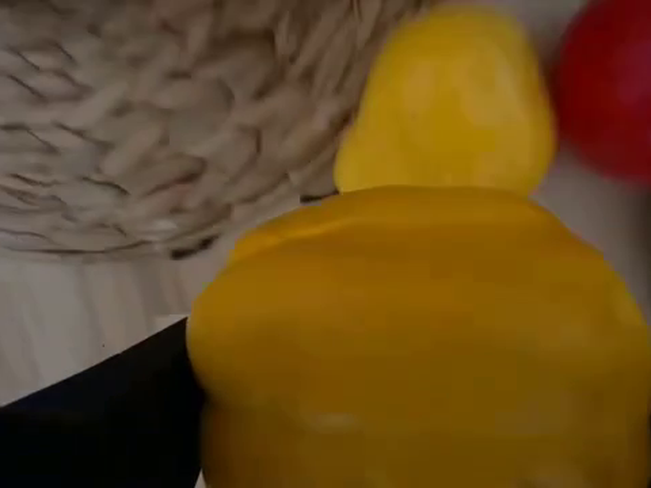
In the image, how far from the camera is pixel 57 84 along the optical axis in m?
0.199

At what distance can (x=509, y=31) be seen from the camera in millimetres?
138

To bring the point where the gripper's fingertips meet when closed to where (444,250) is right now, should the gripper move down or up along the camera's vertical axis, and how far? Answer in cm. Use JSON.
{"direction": "up", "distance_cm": 1.9}

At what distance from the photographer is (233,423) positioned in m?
0.078

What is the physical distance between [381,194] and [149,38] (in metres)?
0.155

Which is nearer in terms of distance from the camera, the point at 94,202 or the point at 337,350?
the point at 337,350

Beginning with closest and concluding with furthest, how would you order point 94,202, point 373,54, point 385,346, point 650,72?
point 385,346
point 650,72
point 373,54
point 94,202

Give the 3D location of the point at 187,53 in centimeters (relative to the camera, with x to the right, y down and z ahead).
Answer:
(-5.9, -8.2, 19.3)

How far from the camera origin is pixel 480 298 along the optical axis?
0.070 metres

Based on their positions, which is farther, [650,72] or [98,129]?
[98,129]

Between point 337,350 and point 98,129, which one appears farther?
point 98,129

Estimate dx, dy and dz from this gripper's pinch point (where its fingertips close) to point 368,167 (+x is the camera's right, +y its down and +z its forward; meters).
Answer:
(0.001, -0.049, 0.058)

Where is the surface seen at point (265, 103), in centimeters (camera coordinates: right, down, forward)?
(-2.6, -6.2, 19.6)

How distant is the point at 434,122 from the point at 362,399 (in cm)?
10.2

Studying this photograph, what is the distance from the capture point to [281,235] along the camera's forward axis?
0.290 ft

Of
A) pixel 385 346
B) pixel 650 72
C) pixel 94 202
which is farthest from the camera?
pixel 94 202

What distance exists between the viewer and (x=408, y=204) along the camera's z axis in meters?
0.088

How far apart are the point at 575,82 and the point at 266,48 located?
12.4 cm

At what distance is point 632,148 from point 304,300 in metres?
0.137

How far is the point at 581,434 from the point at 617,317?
0.066 ft

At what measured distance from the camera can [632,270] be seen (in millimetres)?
215

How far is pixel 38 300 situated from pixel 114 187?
8.0 centimetres

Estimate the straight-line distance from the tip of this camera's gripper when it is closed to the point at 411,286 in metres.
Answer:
0.038

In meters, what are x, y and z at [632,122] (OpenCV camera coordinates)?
(0.102, -0.040, 0.140)

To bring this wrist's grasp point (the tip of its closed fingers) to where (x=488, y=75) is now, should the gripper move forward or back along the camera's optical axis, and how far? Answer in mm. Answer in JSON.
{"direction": "forward", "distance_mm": 28}

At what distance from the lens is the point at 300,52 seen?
19.1 cm

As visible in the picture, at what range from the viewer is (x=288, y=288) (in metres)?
0.075
